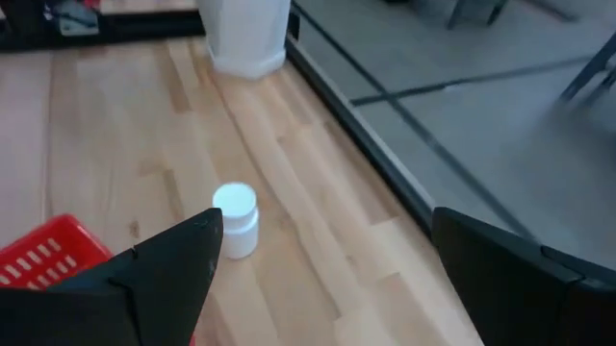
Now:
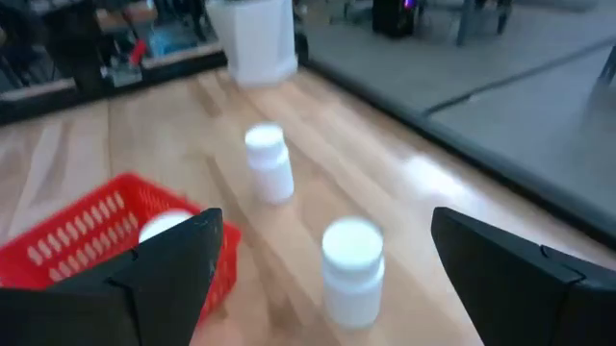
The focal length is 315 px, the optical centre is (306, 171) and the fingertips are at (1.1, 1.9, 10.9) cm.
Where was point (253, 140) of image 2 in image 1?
[226, 206]
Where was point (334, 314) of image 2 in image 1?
out of view
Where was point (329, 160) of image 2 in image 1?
[297, 206]
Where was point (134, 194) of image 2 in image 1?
[72, 239]
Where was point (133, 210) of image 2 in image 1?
[71, 253]
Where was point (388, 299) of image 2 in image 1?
out of view
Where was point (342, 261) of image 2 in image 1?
out of view
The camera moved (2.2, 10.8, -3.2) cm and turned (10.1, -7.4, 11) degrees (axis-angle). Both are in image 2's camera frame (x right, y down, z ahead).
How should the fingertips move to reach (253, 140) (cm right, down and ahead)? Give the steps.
Match in image 1: (226, 206)
Lens distortion: small
With the camera's turn undone = (226, 206) rotated by (-10.1, 7.4, -11) degrees = (279, 273)
Shift in y = 273 − 140 = 133 px
Pixels from centre = 273 − 171 = 102 px
Depth = (focal length × move down − pixels from centre × move ahead) / shift = (315 × 10.8 − 102 × (-3.2)) / 133 = (3402 − (-326.4)) / 133 = 3728.4 / 133 = 28.0 cm
Right of the camera = (x − centre x) × depth / focal length = (253 − 306) × 28.0 / 315 = -4.7 cm
Down from the camera = (y − centre y) × depth / focal length = (140 − 171) × 28.0 / 315 = -2.8 cm
From the fingertips = (right, down, depth) − fingertips = (-4.7, -2.8, 28.0) − (1.1, 1.9, 10.9) = (-5.8, -4.7, 17.1) cm
Would the fingertips close on that exact spot? no
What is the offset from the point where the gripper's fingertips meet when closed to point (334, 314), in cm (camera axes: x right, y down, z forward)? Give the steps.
Match in image 1: out of view, so can't triangulate
Estimated depth ≈ 21.4 cm
Right of the camera = (x − centre x) × depth / focal length = (334 − 306) × 21.4 / 315 = 1.9 cm
Down from the camera = (y − centre y) × depth / focal length = (314 − 171) × 21.4 / 315 = 9.7 cm
From the fingertips = (right, down, depth) − fingertips = (1.9, 9.7, 21.4) − (1.1, 1.9, 10.9) = (0.8, 7.8, 10.5) cm
Would the fingertips close on that exact spot? no
